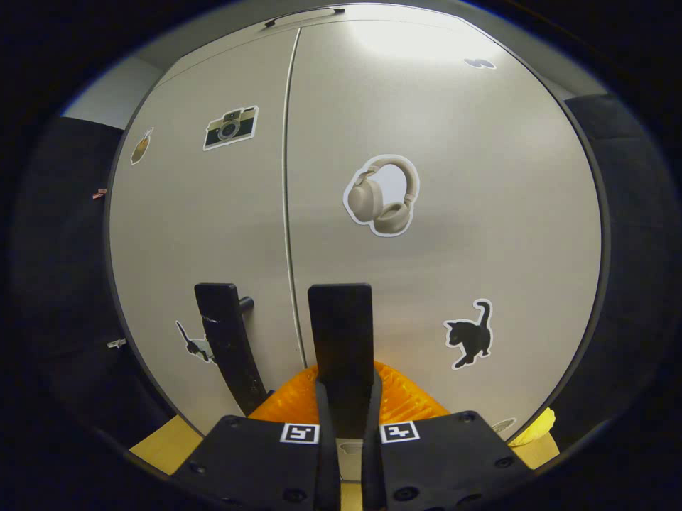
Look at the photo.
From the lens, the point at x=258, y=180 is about 0.138 m away.
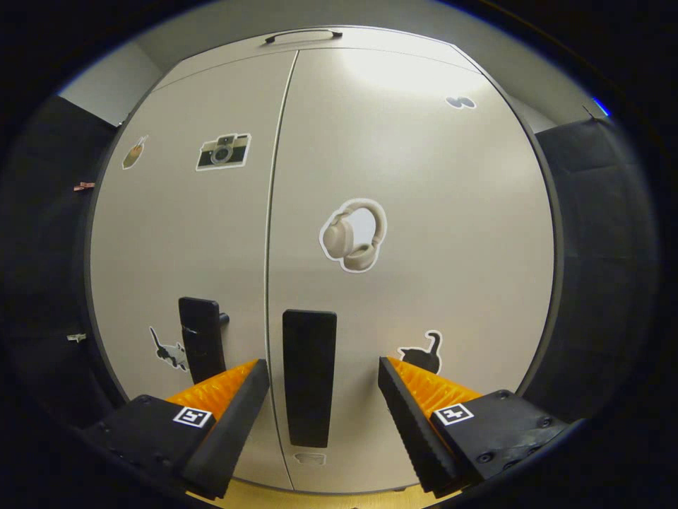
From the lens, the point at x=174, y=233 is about 0.153 m away.
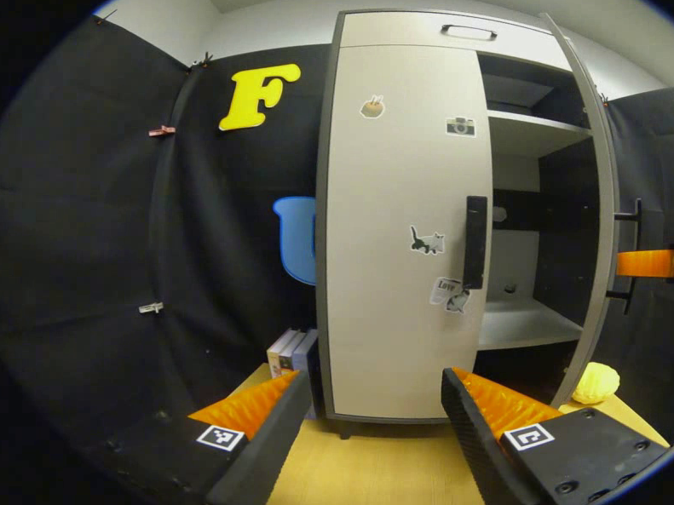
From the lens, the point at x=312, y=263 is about 0.859 m away.
